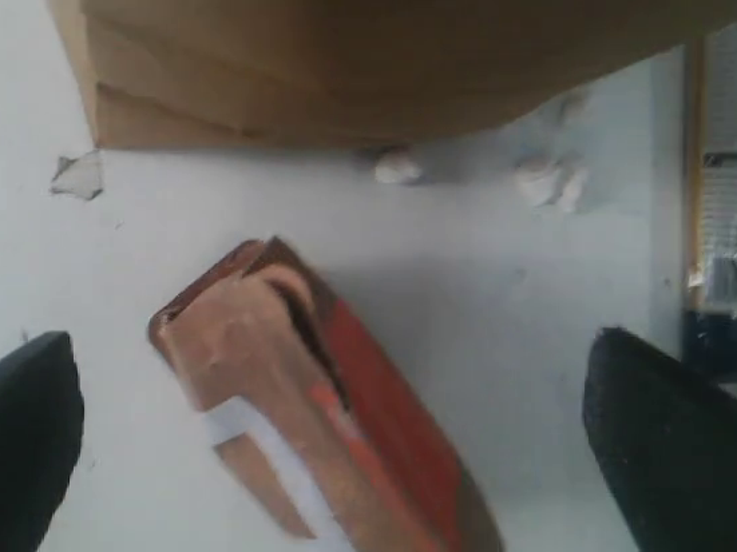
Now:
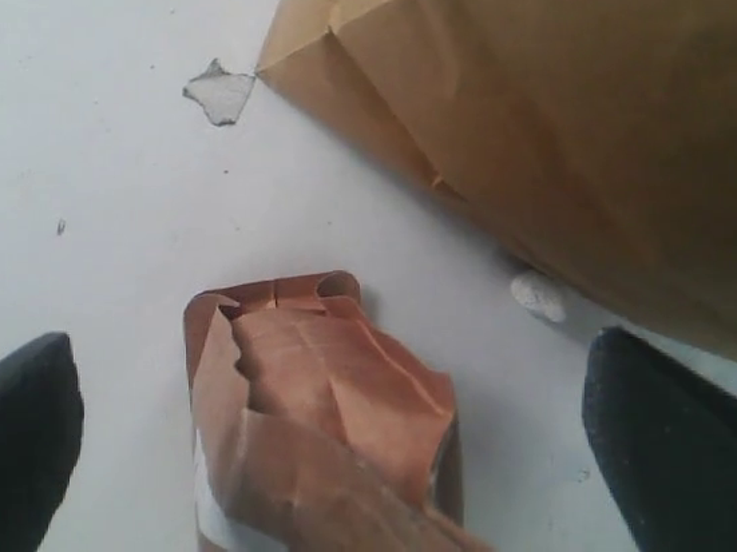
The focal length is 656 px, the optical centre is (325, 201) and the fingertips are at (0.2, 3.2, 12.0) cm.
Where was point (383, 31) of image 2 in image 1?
[107, 57]
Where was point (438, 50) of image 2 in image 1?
[134, 46]
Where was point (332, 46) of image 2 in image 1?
[104, 90]
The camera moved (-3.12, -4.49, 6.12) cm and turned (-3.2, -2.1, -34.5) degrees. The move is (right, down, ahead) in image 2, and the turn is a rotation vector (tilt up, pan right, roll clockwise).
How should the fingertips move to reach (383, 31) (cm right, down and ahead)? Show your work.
In image 1: (107, 57)
Lens distortion: small
With the camera's turn undone = (107, 57) rotated by (3.2, 2.1, 34.5) degrees = (259, -71)
Shift in x = 259 - 383 = -124 px
Pixels from centre = 259 - 325 = -66 px
Depth = (focal length · move right - pixels from centre · move ahead) / shift = (656 · (-3.12) - (-66) · 6.12) / (-124) = (-2046.72 - (-403.92)) / (-124) = -1642.8 / (-124) = 13.2 cm
Right of the camera = (x - centre x) · depth / focal length = (383 - 325) · 13.2 / 656 = 1.2 cm
Down from the camera = (y - centre y) · depth / focal length = (31 - 201) · 13.2 / 656 = -3.4 cm
Offset = (right, down, depth) - fingertips = (1.2, -3.4, 13.2) - (0.2, 3.2, 12.0) = (1.0, -6.6, 1.2) cm
Would the fingertips close on that exact spot? no
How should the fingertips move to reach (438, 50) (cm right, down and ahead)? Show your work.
In image 1: (134, 46)
Lens distortion: small
With the camera's turn undone = (134, 46) rotated by (3.2, 2.1, 34.5) degrees = (288, -65)
Shift in x = 288 - 438 = -150 px
Pixels from centre = 288 - 325 = -37 px
Depth = (focal length · move right - pixels from centre · move ahead) / shift = (656 · (-3.12) - (-37) · 6.12) / (-150) = (-2046.72 - (-226.44)) / (-150) = -1820.28 / (-150) = 12.1 cm
Right of the camera = (x - centre x) · depth / focal length = (438 - 325) · 12.1 / 656 = 2.1 cm
Down from the camera = (y - centre y) · depth / focal length = (50 - 201) · 12.1 / 656 = -2.8 cm
Offset = (right, down, depth) - fingertips = (2.1, -2.8, 12.1) - (0.2, 3.2, 12.0) = (1.9, -6.0, 0.1) cm
Would the fingertips close on that exact spot? no
